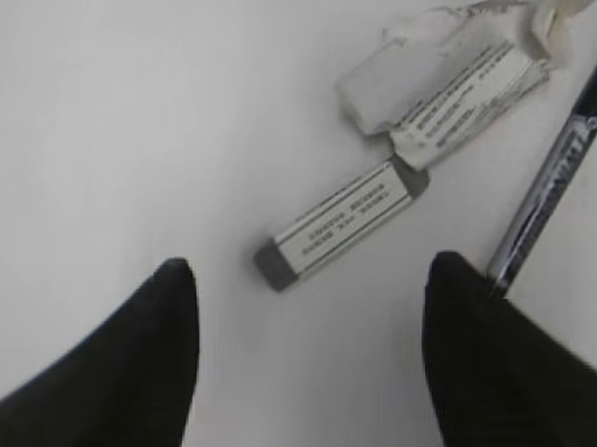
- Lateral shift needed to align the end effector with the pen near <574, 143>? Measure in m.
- Right: 0.090m.
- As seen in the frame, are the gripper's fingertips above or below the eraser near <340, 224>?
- Below.
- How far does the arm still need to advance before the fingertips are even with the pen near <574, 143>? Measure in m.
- Roughly 0.101m.
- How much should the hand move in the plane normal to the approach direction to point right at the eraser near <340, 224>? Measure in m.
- Right: 0.009m; down: 0.026m.
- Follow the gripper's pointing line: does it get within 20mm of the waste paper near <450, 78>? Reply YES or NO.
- NO.
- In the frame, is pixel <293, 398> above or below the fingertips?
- Below.
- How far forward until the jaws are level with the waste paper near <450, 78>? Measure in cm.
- Roughly 8.7cm.
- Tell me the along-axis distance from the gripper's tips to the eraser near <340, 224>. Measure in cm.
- Roughly 7.8cm.
